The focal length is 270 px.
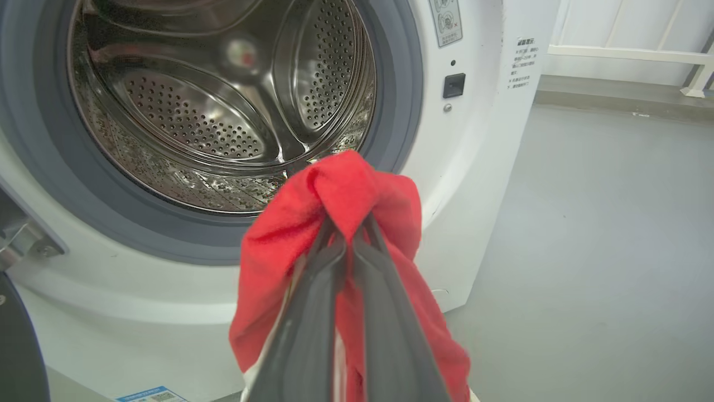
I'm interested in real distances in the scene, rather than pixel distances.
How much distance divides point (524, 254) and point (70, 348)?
0.845 m

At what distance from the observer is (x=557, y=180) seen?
892 mm

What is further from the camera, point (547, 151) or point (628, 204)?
point (547, 151)

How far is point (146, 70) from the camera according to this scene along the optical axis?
50.7 cm

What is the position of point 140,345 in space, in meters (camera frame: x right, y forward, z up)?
(-0.261, 0.327, -0.184)

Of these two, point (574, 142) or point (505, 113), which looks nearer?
point (505, 113)

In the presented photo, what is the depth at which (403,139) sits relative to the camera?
0.972 feet

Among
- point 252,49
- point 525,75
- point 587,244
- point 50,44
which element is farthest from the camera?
point 587,244

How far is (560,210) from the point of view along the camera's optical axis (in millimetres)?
786

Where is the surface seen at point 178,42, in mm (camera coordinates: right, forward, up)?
(-320, 491, 278)

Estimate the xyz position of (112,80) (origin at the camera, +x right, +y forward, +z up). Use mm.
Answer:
(-449, 493, 213)

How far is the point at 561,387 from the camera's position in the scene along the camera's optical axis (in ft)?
1.500

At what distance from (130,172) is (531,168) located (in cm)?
109.5

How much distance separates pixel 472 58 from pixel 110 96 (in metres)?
0.625

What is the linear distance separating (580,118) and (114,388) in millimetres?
1716

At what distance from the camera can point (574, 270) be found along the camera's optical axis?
24.76 inches

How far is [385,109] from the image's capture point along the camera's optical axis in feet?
0.986

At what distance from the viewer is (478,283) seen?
2.074 ft

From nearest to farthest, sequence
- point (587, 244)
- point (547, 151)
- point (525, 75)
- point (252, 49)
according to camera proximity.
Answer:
1. point (525, 75)
2. point (252, 49)
3. point (587, 244)
4. point (547, 151)

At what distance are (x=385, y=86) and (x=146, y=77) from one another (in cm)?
49.9

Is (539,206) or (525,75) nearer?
(525,75)

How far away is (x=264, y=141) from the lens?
65.4 cm

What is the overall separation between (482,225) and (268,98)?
1.622 feet
